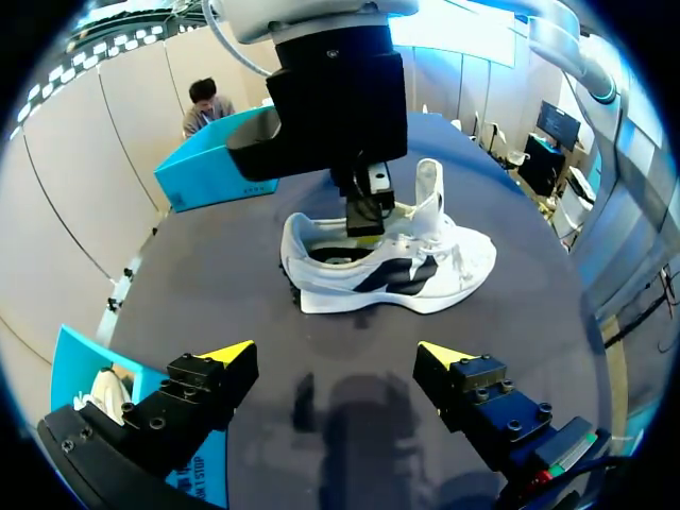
<question>What distance separates the spot at pixel <316, 321> from the camera? No need to be exact.</question>
<answer>28 centimetres</answer>
<question>Compute the depth of the spot at pixel <234, 188> in camera coordinates. No need to be exact.</question>
<answer>45 centimetres</answer>
<question>Give me the direct distance from the spot at pixel <232, 86> to the spot at pixel <244, 405>. No need to be exact.</question>
<answer>277 centimetres</answer>
